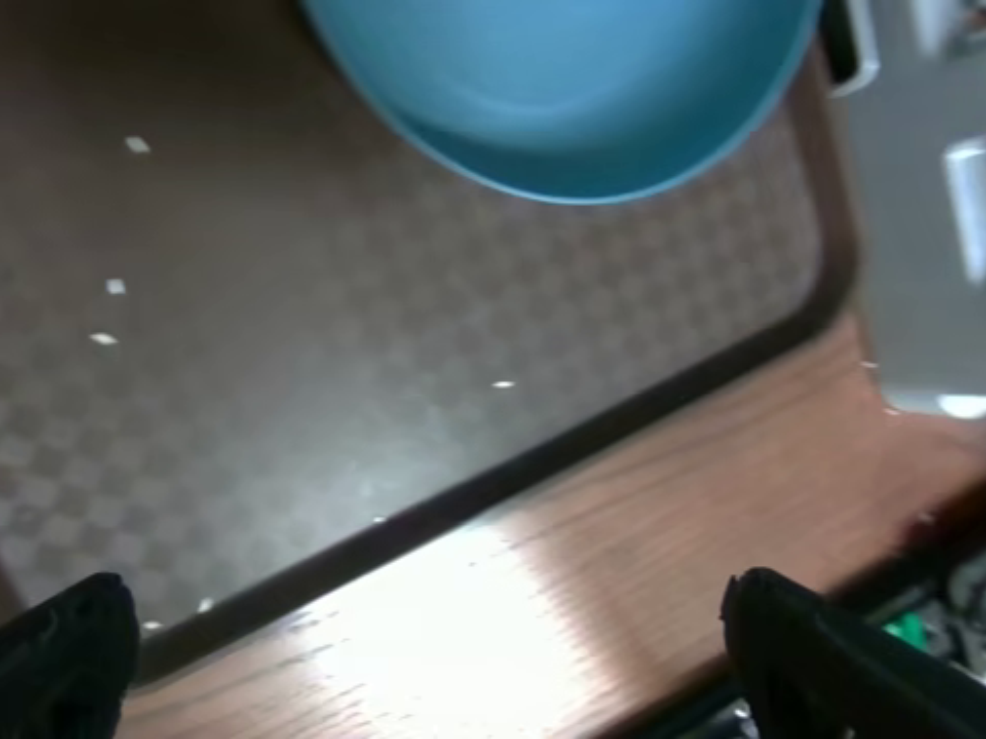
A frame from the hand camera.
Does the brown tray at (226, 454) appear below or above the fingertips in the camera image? The brown tray at (226, 454) appears above the fingertips in the camera image.
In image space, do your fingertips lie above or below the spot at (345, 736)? In the image, the fingertips are above the spot at (345, 736).
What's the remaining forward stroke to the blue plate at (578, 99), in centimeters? I'd say 23.0 cm.
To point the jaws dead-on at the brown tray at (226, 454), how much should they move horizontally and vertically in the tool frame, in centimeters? It's 7.9 cm left and 7.4 cm down in the gripper's frame.
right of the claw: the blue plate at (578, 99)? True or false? True
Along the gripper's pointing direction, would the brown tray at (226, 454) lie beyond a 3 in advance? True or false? True
